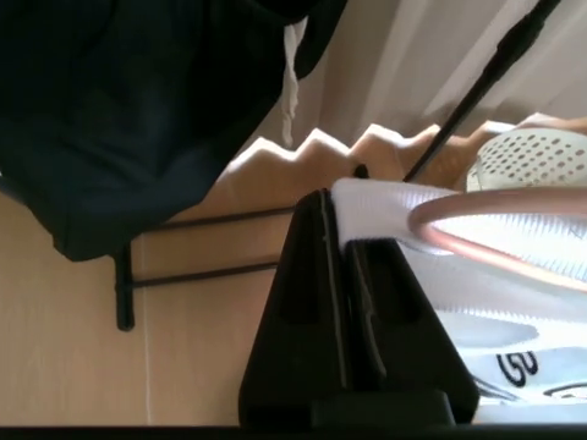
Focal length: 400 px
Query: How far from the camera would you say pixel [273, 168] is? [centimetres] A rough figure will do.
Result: About 130 centimetres
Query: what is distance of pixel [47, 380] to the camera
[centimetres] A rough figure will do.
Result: About 105 centimetres
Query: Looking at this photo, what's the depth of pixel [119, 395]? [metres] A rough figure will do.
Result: About 1.04 metres
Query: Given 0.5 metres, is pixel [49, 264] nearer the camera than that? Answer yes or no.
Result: No
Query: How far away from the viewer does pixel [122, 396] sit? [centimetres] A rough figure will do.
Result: About 104 centimetres
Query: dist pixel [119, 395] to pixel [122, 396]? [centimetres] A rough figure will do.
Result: About 1 centimetre
